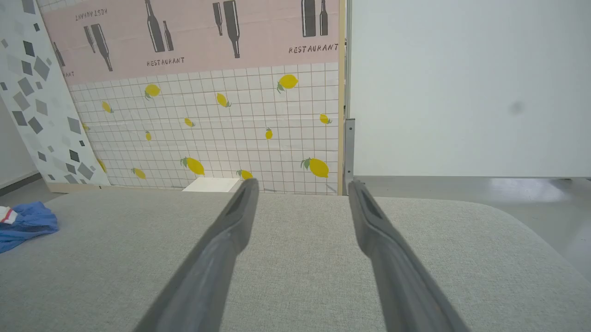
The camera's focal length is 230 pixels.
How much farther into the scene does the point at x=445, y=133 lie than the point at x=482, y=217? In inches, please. around 23.9 inches
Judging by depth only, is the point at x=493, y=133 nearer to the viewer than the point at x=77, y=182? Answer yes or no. yes
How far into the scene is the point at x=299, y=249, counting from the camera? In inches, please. around 13.1 inches
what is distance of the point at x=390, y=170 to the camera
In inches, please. around 43.4 inches
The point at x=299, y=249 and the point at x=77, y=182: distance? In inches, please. around 63.6 inches
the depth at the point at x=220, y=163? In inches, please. around 41.5 inches
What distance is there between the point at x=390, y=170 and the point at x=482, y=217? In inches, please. around 29.1 inches
